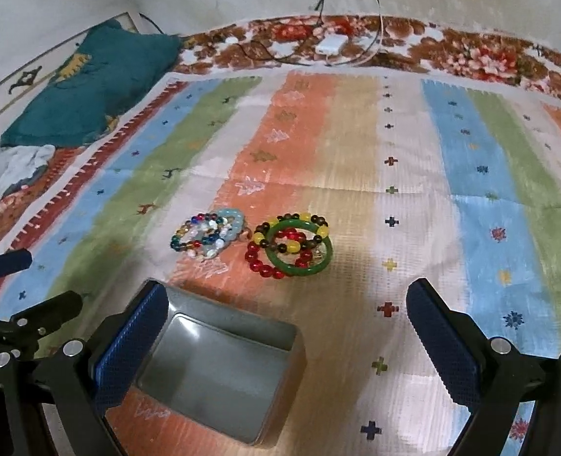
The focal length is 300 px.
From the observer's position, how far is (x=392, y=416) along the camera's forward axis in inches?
7.54

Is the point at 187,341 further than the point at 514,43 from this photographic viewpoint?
No

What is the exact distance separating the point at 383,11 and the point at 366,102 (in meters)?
0.548

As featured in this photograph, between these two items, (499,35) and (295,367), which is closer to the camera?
(295,367)

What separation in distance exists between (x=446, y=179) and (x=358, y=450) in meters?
0.348

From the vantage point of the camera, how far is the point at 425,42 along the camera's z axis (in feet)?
2.247

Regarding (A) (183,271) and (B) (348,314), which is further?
(A) (183,271)

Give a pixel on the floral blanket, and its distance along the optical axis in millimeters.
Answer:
[479,54], 622 millimeters

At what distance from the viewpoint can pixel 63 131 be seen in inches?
23.27

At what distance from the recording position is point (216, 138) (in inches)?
20.23

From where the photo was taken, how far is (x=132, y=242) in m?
0.368

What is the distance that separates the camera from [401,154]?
419 millimetres

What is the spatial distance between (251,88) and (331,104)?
8.40 inches

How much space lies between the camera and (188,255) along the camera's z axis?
34.4cm

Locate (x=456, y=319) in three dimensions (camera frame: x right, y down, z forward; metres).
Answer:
(0.054, 0.030, 0.079)

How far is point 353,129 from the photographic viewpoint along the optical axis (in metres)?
0.480

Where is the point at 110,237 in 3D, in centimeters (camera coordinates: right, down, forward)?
(-24.2, 1.8, 37.9)

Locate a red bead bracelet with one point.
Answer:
(263, 262)

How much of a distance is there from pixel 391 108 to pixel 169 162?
0.423m
